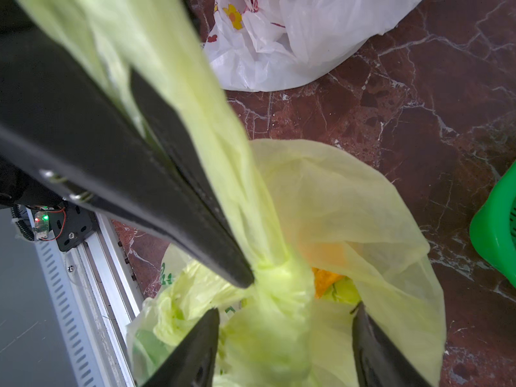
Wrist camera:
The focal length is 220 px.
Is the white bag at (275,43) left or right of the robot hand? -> The white bag at (275,43)? left.
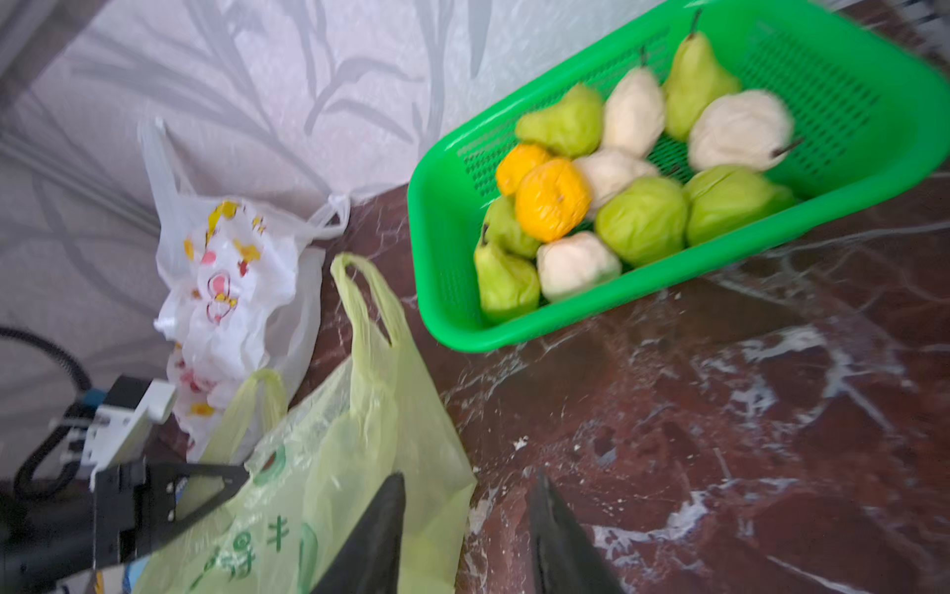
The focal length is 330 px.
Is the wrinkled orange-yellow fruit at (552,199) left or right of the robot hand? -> The wrinkled orange-yellow fruit at (552,199)? right.
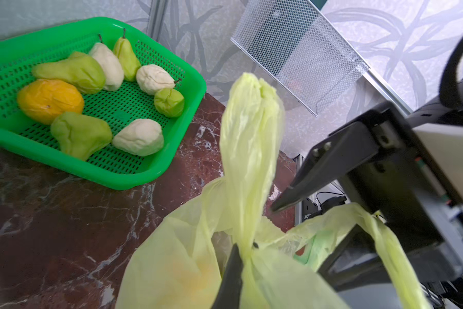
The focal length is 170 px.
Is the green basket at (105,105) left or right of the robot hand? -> The green basket at (105,105)? left.
